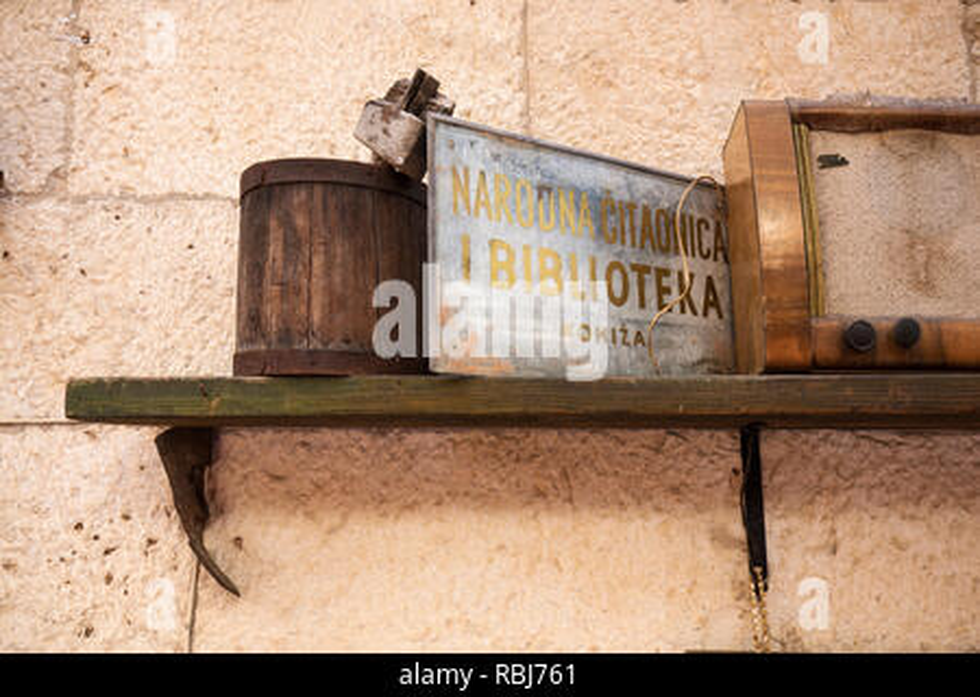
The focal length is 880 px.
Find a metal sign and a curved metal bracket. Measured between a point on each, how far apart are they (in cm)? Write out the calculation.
Metal sign: at (567, 262), depth ≈ 116.5 cm
Curved metal bracket: at (190, 488), depth ≈ 134.6 cm
Difference across the image ≈ 65.1 cm
Depth difference = 134.6 - 116.5 = 18.1 cm
Straight-line distance = √(difference across the image² + depth difference²) = √(65.1² + 18.1²) = 67.6 cm
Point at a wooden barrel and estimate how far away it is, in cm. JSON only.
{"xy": [323, 264], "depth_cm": 112.3}
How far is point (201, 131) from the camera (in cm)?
148.6
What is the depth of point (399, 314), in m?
1.167
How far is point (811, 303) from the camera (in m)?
1.153
